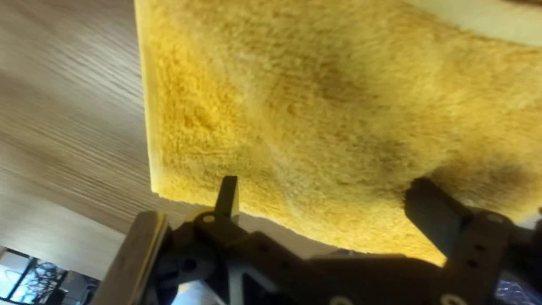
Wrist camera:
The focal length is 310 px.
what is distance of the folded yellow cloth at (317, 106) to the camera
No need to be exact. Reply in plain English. The depth is 5 inches.
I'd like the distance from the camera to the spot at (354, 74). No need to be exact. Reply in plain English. Estimated at 5 inches.
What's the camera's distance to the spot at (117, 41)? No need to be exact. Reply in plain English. I'd estimate 5 inches.
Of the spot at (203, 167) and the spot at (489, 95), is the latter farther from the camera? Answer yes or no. No.
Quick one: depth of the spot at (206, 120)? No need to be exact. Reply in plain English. About 5 inches from the camera.
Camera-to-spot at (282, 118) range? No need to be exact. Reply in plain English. Roughly 5 inches.
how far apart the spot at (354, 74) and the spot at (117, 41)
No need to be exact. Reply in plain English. That's roughly 4 inches.
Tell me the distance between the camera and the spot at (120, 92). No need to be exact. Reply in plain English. Approximately 6 inches.
